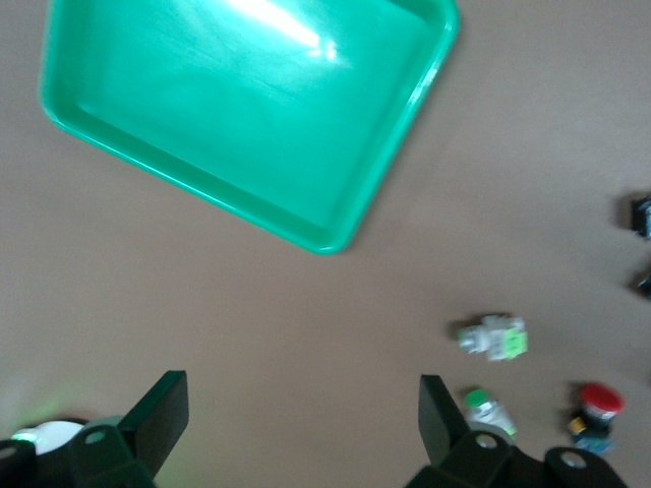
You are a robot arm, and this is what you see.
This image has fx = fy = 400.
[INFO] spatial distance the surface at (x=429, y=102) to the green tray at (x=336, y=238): 6.0 inches
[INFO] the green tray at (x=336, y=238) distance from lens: 15.4 inches
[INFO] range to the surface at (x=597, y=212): 14.6 inches
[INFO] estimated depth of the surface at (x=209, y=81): 14.9 inches
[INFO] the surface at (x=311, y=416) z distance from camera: 20.2 inches
